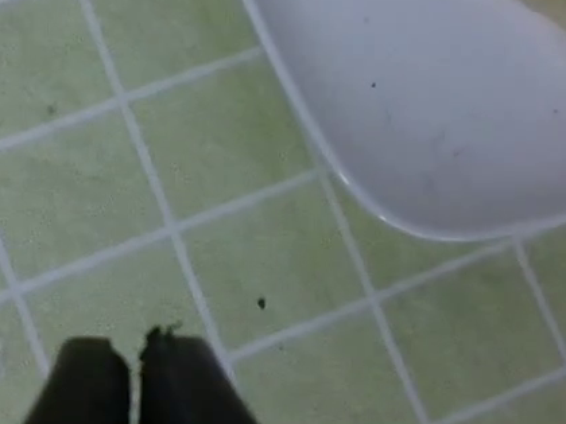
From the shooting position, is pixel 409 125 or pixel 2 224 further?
pixel 409 125

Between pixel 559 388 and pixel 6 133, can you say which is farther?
pixel 559 388

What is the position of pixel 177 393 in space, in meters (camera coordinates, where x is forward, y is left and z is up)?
(0.101, 0.009, -0.015)

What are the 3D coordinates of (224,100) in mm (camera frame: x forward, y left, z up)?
(350, 17, 32)

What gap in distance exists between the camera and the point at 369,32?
35.8 cm

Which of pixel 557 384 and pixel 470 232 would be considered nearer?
pixel 470 232

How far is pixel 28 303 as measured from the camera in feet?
1.083

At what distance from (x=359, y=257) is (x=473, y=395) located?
0.051m

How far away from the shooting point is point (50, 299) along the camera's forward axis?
1.089 ft

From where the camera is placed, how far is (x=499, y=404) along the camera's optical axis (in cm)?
36.6

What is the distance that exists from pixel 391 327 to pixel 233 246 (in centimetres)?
5.1

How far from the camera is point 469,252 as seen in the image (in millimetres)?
368

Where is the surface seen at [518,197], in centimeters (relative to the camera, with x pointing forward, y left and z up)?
(36.0, -6.6, 0.5)

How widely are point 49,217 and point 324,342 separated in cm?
8.6

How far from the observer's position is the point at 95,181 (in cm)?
33.8

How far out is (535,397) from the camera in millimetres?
370

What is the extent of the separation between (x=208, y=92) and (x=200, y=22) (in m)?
0.021

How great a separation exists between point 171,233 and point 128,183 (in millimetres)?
19

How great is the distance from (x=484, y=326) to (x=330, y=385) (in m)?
0.049

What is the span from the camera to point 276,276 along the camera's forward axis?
1.152ft

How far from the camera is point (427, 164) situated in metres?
0.356
